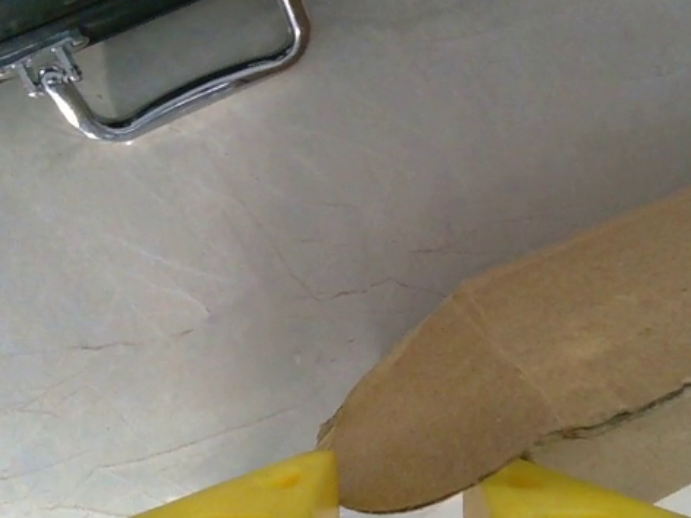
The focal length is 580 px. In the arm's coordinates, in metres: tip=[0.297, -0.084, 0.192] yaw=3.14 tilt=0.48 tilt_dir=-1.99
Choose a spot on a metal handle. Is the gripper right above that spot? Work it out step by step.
Metal handle: at (205, 95)
Going straight down, the gripper lands at: (403, 482)
Offset right in the picture ≈ -0.048 m
Offset up in the picture ≈ 0.105 m
Picture right, in the arm's axes = (cos(yaw), sin(yaw)) = (cos(3.14), sin(3.14)) = (-1.000, 0.002)
Picture up, in the arm's axes = (-sin(yaw), cos(yaw)) = (-0.002, -1.000)
Move = offset right × picture right + offset up × picture up = -0.048 × (-1.000, 0.002) + 0.105 × (-0.002, -1.000) = (0.048, -0.105) m
New position = tip + move = (0.297, -0.084) + (0.048, -0.105) = (0.345, -0.189) m
Distance to move = √(0.048² + (-0.105)²) = 0.115 m
Lined up (within 0.02 m)? 0.115 ≥ 0.02, so no
